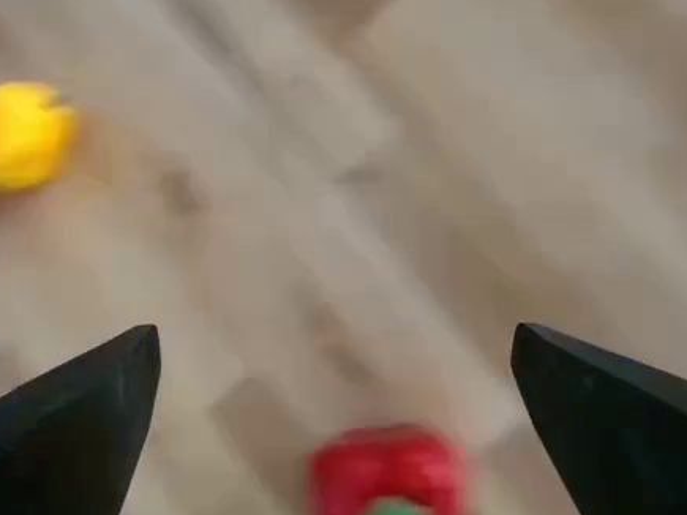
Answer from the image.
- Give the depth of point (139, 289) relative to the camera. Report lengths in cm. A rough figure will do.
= 29
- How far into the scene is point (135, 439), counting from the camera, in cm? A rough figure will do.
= 9
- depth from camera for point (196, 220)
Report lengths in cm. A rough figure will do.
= 28
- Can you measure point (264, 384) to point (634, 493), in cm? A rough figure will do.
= 22
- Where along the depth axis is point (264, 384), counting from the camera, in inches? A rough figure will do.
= 11
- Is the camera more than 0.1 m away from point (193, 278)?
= Yes
